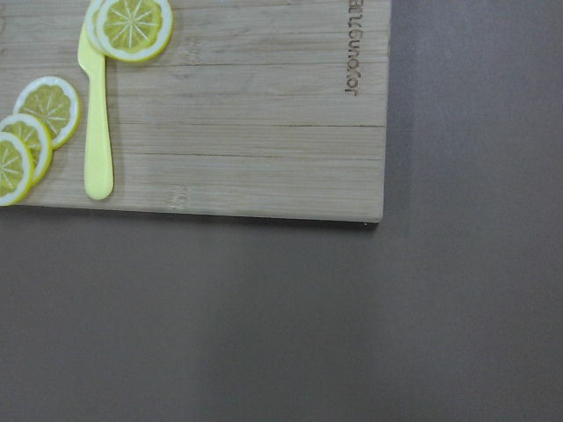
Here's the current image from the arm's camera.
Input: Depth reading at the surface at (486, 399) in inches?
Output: 10.3 inches.
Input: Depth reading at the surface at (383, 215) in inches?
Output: 11.2 inches.
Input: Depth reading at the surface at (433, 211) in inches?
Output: 11.0 inches.
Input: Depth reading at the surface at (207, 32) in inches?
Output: 11.9 inches.
